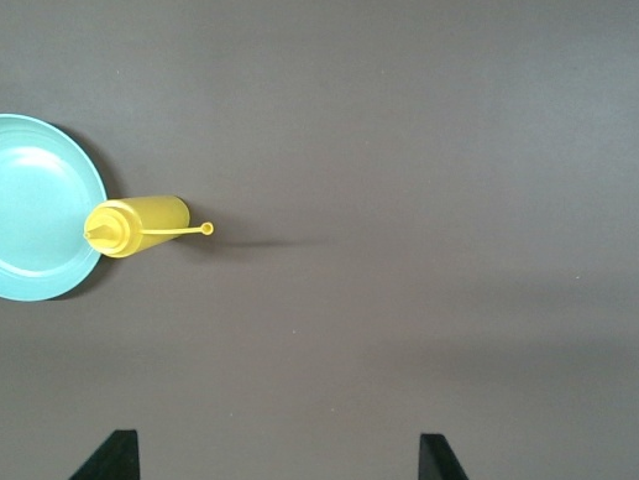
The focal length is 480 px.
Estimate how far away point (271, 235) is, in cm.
52.9
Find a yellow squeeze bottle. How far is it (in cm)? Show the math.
Location: (137, 227)
Edges: (140, 198), (152, 246)
Span in pixels = sqrt((152 - 140)^2 + (246 - 198)^2) = 49 px
Physical span: about 4.4 cm
Distance from the camera = focal length * physical span / span in pixels = 480 * 4.4 / 49 = 43.1 cm
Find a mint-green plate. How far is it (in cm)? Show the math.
Location: (9, 205)
Edges: (2, 297), (24, 117)
Span in pixels = sqrt((24 - 2)^2 + (297 - 117)^2) = 181 px
Physical span: about 19.8 cm
Distance from the camera = focal length * physical span / span in pixels = 480 * 19.8 / 181 = 52.5 cm
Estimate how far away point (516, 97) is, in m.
0.49
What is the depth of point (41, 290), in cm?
52.9
